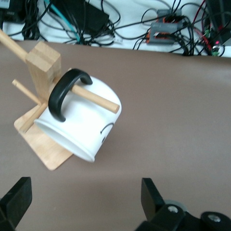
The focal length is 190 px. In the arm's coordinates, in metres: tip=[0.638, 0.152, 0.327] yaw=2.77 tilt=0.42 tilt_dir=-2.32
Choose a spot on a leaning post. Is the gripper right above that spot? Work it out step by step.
Leaning post: pixel (43, 62)
Where the gripper would land: (74, 180)
Error right in the picture ≈ -0.043 m
Error up in the picture ≈ 0.115 m
Picture right, in the arm's axes = (cos(yaw), sin(yaw)) = (cos(2.77), sin(2.77)) = (-0.932, 0.363)
Picture up, in the arm's axes = (-sin(yaw), cos(yaw)) = (-0.363, -0.932)
Move = error right × picture right + error up × picture up = -0.043 × (-0.932, 0.363) + 0.115 × (-0.363, -0.932) = (-0.002, -0.123) m
Goal = tip + move = (0.638, 0.152) + (-0.002, -0.123) = (0.636, 0.029) m
Length of the move = √((-0.002)² + (-0.123)²) = 0.123 m
Lined up (within 0.02 m)? 0.123 ≥ 0.02, so no
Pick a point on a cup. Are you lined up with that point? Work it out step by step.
Cup: pixel (82, 123)
Where the gripper would land: (74, 180)
Error right in the picture ≈ -0.001 m
Error up in the picture ≈ 0.071 m
Picture right, in the arm's axes = (cos(yaw), sin(yaw)) = (cos(2.77), sin(2.77)) = (-0.932, 0.363)
Picture up, in the arm's axes = (-sin(yaw), cos(yaw)) = (-0.363, -0.932)
Move = error right × picture right + error up × picture up = -0.001 × (-0.932, 0.363) + 0.071 × (-0.363, -0.932) = (-0.025, -0.067) m
Goal = tip + move = (0.638, 0.152) + (-0.025, -0.067) = (0.613, 0.085) m
Length of the move = √((-0.025)² + (-0.067)²) = 0.072 m
Lined up (within 0.02 m)? 0.072 ≥ 0.02, so no
